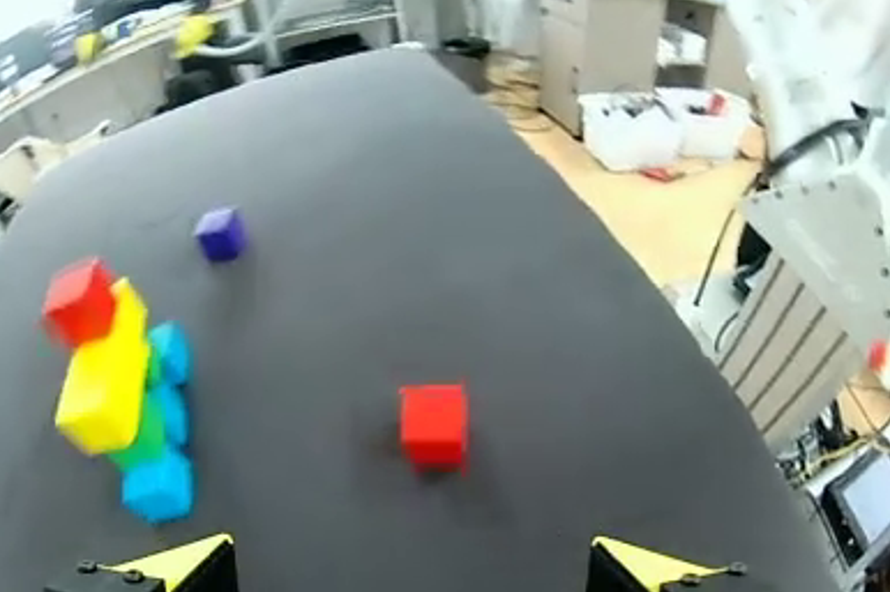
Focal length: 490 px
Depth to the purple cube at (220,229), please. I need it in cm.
About 36.0 centimetres.
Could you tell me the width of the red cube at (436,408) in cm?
About 3.2 centimetres.
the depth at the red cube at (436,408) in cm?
About 24.4 centimetres.
